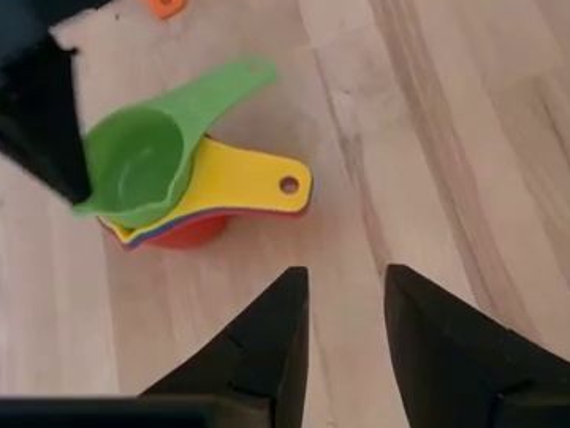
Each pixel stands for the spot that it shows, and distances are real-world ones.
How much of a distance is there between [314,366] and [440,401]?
231 mm

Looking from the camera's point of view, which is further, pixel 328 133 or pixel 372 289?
pixel 328 133

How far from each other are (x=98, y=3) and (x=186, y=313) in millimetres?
203

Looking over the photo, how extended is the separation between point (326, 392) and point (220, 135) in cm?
18.5

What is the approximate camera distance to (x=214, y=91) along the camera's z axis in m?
0.298

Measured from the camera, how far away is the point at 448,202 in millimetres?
292

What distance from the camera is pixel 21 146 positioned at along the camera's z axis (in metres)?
0.255

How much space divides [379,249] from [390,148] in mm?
63

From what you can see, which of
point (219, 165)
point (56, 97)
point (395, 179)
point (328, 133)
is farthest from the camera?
point (328, 133)

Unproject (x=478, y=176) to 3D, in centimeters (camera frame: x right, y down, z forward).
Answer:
(11.1, -2.1, 28.9)

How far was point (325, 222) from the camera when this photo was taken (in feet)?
1.042

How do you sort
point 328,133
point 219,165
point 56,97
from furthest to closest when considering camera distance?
1. point 328,133
2. point 219,165
3. point 56,97

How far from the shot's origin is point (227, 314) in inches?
12.91

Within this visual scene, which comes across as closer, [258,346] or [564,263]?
[258,346]

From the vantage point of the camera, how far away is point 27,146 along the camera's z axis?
0.255m

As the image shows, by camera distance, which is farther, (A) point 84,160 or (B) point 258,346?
(A) point 84,160

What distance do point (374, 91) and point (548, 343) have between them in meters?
0.179

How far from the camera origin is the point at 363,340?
11.47 inches

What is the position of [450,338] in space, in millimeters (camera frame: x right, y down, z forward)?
(23, 17, 71)

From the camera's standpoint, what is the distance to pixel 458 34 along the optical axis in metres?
0.315

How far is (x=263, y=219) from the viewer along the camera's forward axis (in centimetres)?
33.5

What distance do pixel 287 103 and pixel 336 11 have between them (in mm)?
74

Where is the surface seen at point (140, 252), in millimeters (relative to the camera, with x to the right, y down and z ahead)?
(-102, 27, 365)
